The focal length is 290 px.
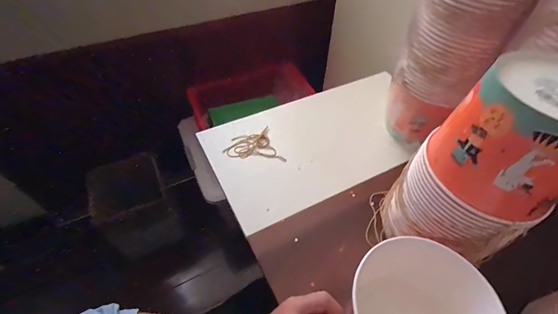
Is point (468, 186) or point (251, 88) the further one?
point (251, 88)

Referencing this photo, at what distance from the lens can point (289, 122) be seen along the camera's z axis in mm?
733

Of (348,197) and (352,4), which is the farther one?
(352,4)

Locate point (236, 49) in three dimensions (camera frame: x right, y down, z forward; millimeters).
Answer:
(-148, -372, 1005)

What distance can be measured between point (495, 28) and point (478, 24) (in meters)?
0.023

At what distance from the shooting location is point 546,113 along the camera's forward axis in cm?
26.3

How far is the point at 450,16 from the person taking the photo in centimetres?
45.8

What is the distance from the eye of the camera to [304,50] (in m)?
1.186

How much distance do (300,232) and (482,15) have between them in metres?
0.440

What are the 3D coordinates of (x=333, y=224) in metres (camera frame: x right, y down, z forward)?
(0.099, 0.122, 0.522)

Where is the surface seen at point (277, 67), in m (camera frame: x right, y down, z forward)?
(-0.007, -0.357, 1.160)

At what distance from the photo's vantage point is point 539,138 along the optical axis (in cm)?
27.0

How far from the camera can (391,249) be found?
0.430 meters

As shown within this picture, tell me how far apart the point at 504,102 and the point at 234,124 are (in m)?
0.496

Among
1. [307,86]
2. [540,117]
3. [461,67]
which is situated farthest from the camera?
[307,86]

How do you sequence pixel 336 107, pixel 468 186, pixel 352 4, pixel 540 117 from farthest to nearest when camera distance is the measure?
1. pixel 352 4
2. pixel 336 107
3. pixel 468 186
4. pixel 540 117

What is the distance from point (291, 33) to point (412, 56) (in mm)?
676

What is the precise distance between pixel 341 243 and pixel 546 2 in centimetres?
43.5

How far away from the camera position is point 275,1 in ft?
3.789

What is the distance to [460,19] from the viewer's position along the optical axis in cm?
45.1

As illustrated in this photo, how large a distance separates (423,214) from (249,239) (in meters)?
0.273

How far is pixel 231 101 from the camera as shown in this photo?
1.125m

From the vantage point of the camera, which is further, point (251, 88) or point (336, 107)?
point (251, 88)
